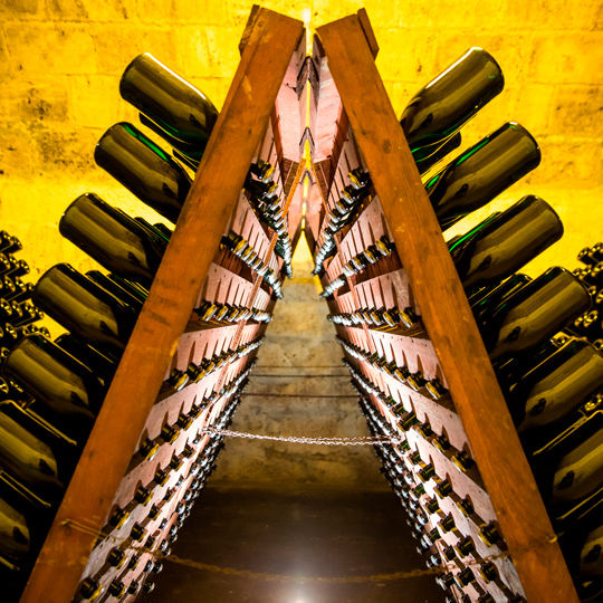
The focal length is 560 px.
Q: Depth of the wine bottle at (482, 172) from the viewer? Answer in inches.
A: 35.1 inches
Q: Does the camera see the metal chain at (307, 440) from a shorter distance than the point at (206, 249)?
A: no
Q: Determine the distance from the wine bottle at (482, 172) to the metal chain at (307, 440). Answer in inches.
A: 33.9 inches
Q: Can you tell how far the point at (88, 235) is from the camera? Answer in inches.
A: 34.8 inches
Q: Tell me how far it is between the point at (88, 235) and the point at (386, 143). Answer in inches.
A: 19.1 inches
